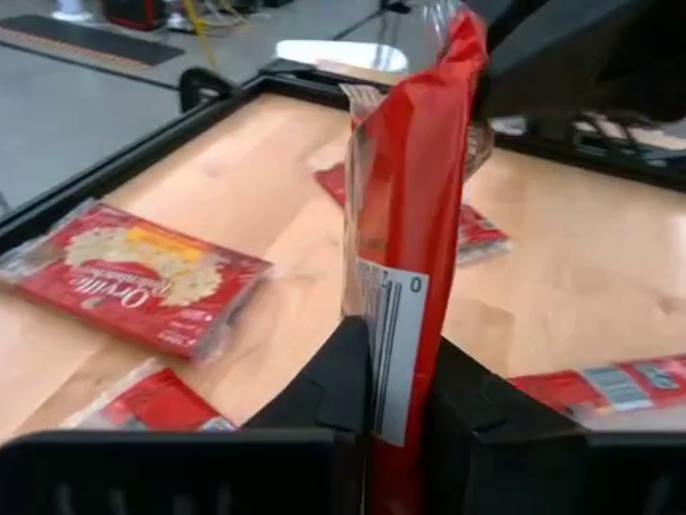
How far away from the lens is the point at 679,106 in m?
0.128

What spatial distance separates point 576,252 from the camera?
40.0 centimetres

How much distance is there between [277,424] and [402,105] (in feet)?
0.182

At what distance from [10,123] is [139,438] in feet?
9.316

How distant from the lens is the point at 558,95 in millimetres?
109

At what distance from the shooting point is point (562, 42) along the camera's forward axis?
0.094 metres

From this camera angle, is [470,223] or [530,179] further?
[530,179]

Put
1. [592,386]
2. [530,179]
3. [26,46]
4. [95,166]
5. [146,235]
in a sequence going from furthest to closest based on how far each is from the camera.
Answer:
[26,46]
[530,179]
[95,166]
[146,235]
[592,386]

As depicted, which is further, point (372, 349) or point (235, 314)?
point (235, 314)

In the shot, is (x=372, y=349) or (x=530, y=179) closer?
(x=372, y=349)

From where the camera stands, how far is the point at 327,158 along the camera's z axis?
0.489 m

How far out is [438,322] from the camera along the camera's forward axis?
77 millimetres

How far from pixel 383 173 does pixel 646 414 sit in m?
0.268

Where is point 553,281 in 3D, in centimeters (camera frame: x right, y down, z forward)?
(16.7, 1.9, 36.7)

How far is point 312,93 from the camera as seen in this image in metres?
0.599

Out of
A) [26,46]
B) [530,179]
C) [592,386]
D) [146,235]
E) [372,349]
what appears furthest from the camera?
[26,46]

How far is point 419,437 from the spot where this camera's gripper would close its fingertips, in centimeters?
3.4

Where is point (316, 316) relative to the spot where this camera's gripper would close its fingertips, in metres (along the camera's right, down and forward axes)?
(-0.027, 0.020, 0.203)

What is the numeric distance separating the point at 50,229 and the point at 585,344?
1.300ft

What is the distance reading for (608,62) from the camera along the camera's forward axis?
112 millimetres

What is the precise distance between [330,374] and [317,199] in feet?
1.177

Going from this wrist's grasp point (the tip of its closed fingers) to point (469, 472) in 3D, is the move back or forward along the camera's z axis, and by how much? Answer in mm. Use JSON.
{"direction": "back", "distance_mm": 51}

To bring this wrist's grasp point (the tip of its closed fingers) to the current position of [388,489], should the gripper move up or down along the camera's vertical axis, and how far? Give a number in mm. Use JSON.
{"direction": "down", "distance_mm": 18}

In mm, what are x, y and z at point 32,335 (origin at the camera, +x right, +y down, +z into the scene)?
(-189, 47, 276)

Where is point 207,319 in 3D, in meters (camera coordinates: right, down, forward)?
(-0.082, 0.038, 0.279)

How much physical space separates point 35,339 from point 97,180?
0.165 metres

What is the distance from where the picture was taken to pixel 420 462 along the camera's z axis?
0.079 metres
